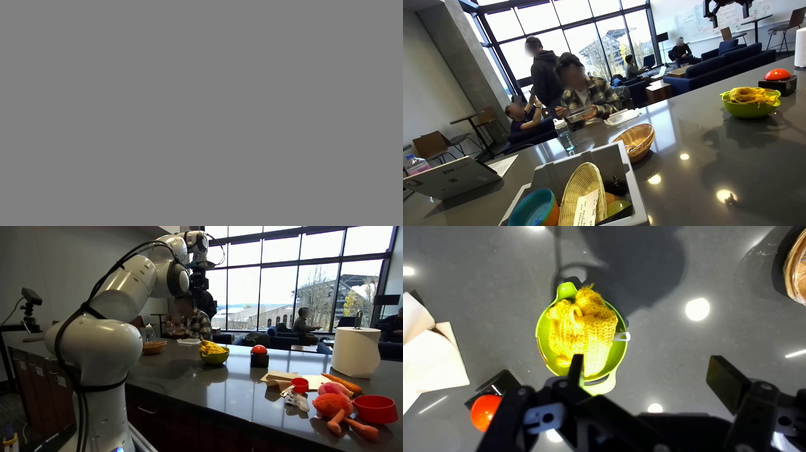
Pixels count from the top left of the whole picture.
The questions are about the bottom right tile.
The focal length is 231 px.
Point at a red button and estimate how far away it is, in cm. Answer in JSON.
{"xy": [485, 412], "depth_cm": 48.7}
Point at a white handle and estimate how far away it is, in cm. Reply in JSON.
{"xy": [623, 336], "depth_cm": 46.6}
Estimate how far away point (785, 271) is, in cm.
45.8
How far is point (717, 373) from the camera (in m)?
0.150
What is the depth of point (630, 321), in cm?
54.5
